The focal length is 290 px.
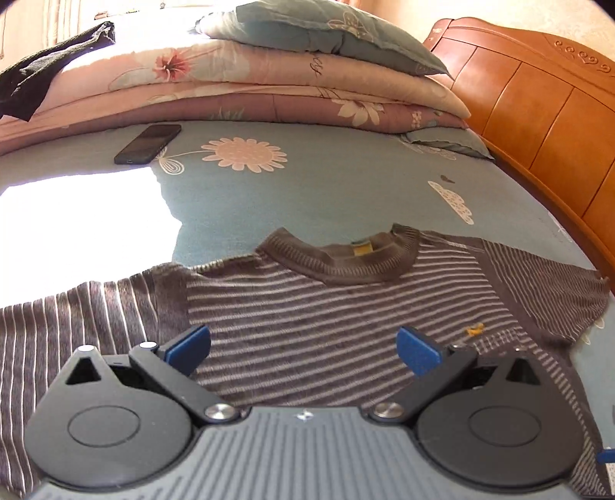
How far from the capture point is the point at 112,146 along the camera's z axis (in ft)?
1.408

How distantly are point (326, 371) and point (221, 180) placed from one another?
298 millimetres

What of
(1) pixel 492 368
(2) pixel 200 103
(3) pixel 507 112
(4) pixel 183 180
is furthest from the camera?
(3) pixel 507 112

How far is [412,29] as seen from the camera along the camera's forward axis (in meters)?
1.280

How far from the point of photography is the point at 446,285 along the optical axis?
31.1 centimetres

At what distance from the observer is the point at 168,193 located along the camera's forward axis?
13.52 inches

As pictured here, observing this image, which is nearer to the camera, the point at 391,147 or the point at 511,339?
the point at 511,339

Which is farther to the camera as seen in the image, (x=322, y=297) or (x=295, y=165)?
(x=295, y=165)

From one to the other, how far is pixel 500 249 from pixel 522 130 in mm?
701

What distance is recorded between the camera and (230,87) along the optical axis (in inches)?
21.29

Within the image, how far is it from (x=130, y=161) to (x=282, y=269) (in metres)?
0.335

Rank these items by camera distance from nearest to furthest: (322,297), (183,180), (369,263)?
(322,297), (369,263), (183,180)

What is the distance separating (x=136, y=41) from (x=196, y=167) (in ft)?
1.425

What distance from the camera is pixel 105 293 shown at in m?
0.209

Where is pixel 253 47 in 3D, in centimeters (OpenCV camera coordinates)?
(-11.5, -47.3, 50.2)

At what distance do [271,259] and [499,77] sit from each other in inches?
46.90

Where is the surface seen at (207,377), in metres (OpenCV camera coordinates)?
(-0.071, 0.086, 0.189)

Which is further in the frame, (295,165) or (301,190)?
(295,165)

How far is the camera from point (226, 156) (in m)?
0.446

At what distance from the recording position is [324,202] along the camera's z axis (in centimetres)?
40.0

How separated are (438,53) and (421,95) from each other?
2.369ft

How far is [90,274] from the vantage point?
23.0 centimetres

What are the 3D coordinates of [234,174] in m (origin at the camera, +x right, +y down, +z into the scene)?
(-0.105, -0.127, 0.408)
